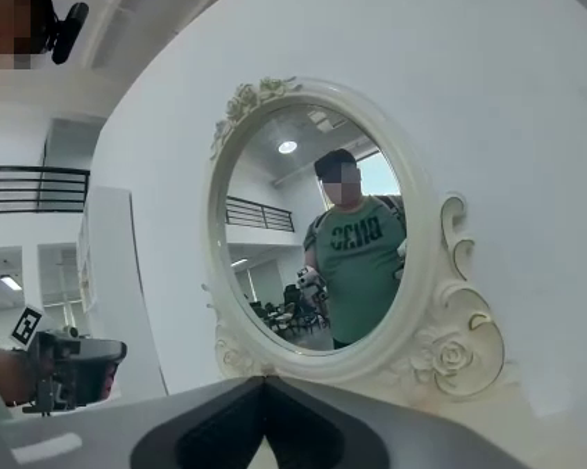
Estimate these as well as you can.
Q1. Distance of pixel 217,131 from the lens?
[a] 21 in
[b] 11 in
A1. a

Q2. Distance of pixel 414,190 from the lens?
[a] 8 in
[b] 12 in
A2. b

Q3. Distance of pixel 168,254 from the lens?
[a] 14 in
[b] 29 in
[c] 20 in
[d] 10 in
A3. b

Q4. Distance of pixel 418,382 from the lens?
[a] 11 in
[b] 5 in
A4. a

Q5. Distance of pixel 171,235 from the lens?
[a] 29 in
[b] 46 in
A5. a

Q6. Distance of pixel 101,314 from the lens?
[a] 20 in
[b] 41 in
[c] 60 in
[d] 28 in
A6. d

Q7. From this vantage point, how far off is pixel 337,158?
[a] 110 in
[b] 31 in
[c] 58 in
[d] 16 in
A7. d

